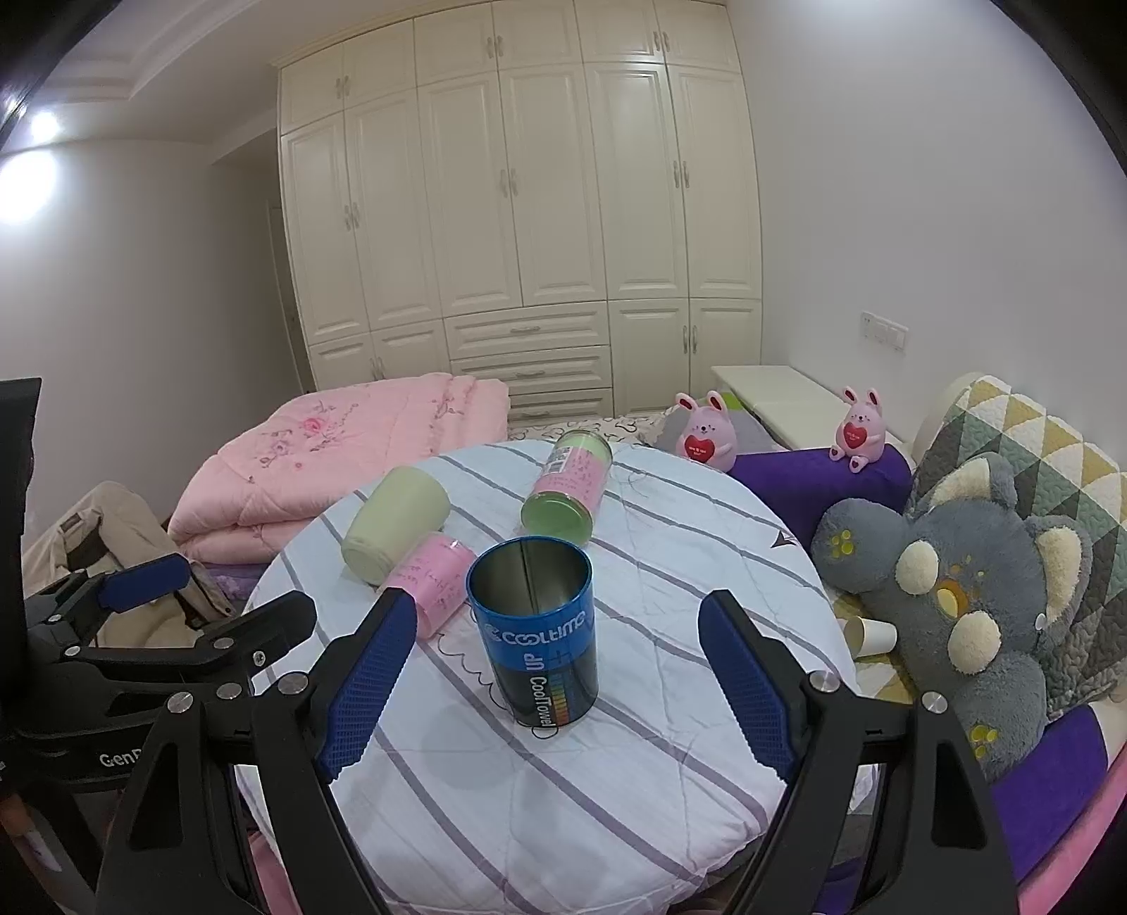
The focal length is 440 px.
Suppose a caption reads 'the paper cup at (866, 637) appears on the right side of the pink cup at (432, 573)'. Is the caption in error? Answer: No
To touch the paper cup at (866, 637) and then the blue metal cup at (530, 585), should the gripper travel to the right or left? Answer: Left
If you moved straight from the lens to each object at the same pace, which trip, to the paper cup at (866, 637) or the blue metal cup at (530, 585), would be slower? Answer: The paper cup
